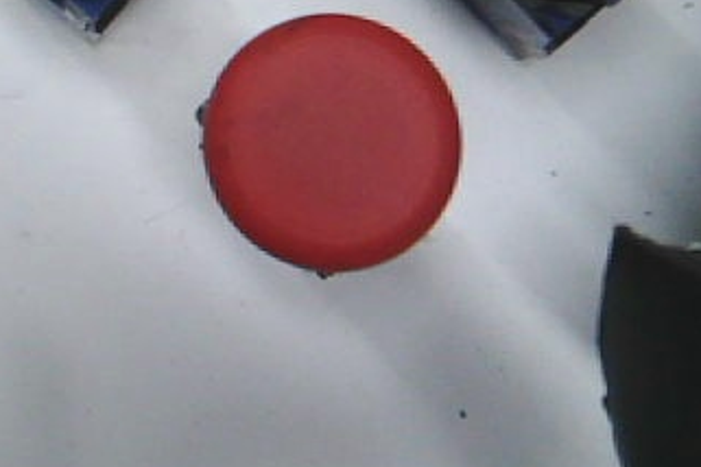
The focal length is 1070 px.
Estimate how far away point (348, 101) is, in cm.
15.5
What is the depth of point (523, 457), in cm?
21.6
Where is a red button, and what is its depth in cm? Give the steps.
Location: (333, 125)
Edge pixels: (204, 144), (459, 144)
Span in the image = 459 - 204 = 255 px
Physical span ≈ 3.7 cm
Distance from the camera = focal length × physical span / span in the image = 1070 × 3.7 / 255 = 15.5 cm
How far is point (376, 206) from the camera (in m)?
0.15
